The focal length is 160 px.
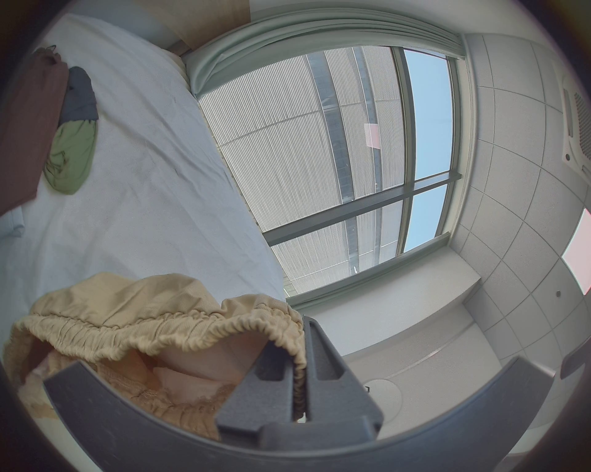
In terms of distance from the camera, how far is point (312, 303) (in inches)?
77.08

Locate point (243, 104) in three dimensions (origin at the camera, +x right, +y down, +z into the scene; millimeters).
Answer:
(-352, -899, 858)

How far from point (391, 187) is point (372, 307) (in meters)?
1.441

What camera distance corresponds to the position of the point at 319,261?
1815 millimetres

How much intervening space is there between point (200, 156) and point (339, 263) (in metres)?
1.765

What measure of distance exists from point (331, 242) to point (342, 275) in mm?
653

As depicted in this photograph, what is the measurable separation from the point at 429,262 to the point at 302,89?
102.51 inches

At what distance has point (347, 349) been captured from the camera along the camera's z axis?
152.3 centimetres

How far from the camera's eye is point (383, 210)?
62.80 inches

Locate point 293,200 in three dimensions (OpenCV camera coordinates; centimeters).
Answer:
(-1.4, -32.2, 142.5)

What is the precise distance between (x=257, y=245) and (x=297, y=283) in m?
1.028

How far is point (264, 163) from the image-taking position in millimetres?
1165

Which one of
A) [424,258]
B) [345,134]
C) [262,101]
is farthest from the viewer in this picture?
[424,258]

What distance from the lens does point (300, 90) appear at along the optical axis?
0.875 meters

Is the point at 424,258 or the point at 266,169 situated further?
the point at 424,258

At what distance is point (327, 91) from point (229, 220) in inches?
44.95

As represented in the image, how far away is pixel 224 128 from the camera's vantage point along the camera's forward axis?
36.63 inches

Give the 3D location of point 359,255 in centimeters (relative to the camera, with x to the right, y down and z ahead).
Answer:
(81.5, 24.8, 192.7)

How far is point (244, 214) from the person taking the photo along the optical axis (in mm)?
1089

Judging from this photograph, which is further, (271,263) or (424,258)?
(424,258)

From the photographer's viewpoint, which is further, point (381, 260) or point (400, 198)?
point (381, 260)

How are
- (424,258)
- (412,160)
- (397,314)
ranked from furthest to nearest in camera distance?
(424,258), (397,314), (412,160)

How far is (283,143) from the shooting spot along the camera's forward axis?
3.618ft
